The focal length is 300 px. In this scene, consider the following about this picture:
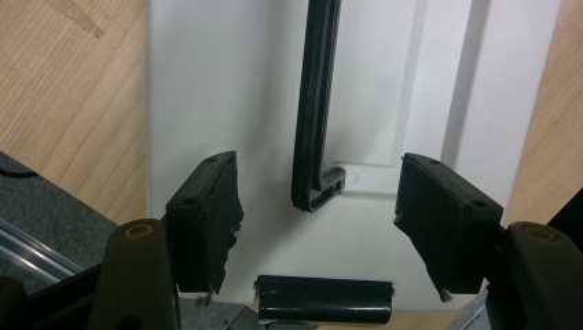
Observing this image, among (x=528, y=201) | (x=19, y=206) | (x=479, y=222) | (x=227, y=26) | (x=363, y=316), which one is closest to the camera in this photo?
(x=479, y=222)

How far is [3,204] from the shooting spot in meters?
0.793

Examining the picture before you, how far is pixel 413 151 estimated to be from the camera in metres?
0.149

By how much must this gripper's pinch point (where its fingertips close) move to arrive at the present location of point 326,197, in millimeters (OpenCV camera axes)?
(5, 6, 10)

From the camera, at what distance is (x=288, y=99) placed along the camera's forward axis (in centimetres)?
14.0

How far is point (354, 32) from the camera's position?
0.137m

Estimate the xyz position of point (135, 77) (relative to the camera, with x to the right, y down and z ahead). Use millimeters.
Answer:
(-80, -45, 152)

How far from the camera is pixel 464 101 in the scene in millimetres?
143

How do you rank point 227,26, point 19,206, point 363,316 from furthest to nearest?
1. point 19,206
2. point 363,316
3. point 227,26

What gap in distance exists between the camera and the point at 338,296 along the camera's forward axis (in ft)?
0.502

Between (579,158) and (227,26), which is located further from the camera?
(579,158)

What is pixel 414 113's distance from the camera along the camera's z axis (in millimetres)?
145

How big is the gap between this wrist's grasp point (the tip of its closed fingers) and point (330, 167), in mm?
36

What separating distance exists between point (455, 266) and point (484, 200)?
1.8cm

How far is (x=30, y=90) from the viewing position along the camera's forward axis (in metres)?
0.150

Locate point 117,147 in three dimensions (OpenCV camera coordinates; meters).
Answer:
(-0.093, -0.009, 0.159)

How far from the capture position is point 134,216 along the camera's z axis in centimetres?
16.7

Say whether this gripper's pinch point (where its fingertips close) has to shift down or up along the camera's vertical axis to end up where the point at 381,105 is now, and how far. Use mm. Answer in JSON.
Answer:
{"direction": "up", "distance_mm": 36}

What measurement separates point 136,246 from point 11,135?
149mm

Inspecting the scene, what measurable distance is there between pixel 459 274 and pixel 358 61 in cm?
10.0

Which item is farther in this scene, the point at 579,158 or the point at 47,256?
the point at 47,256

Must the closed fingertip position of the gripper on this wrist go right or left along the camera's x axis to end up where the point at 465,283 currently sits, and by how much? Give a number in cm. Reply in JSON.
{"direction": "right", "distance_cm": 3.6}

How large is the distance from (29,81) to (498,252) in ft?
0.682

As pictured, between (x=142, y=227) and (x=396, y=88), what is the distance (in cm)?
12.3

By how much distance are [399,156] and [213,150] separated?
0.091 metres

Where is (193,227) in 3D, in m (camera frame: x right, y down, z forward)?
(-0.023, 0.015, 0.071)
